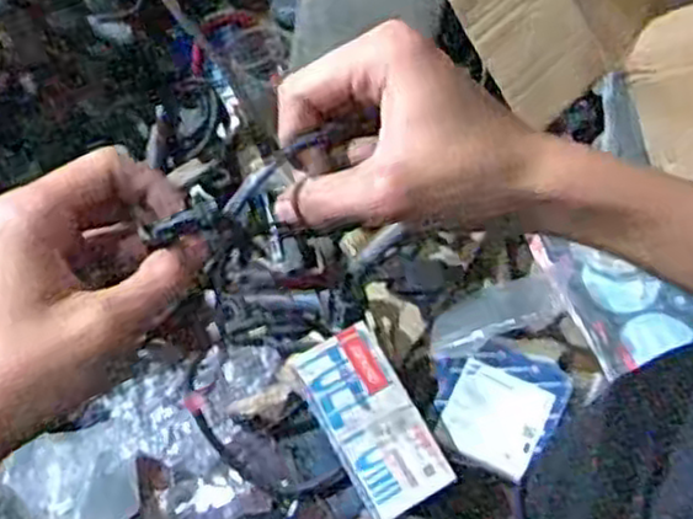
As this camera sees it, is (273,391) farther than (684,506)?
Yes

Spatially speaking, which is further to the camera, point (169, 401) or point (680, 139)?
point (169, 401)

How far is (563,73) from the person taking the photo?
29.76 inches

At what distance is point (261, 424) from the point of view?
0.837 metres

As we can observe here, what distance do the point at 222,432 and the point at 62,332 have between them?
0.532 m

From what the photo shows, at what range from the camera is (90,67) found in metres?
0.864

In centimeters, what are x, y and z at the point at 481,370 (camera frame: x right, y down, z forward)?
(12.1, 9.9, 80.0)

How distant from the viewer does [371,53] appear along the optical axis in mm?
346

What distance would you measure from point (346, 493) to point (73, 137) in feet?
1.383

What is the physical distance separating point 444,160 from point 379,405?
0.449 metres

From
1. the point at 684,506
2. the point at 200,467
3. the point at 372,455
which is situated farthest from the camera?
the point at 200,467

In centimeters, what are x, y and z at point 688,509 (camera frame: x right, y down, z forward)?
(20.6, 15.1, 53.8)

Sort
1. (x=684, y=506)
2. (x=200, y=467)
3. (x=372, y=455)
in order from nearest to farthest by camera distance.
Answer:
1. (x=684, y=506)
2. (x=372, y=455)
3. (x=200, y=467)

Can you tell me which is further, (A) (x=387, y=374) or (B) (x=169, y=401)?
(B) (x=169, y=401)

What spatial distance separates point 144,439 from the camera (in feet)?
2.716

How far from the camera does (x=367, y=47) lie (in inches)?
13.64

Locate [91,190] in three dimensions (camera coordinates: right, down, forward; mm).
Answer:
(-96, -26, 341)

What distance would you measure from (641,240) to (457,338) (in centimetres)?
47.3

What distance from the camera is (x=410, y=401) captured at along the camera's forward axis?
2.462 ft

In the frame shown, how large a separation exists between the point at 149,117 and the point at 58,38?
0.362 feet

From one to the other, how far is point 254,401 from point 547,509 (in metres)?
0.323

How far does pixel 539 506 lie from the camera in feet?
2.048

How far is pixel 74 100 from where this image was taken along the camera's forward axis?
862 mm
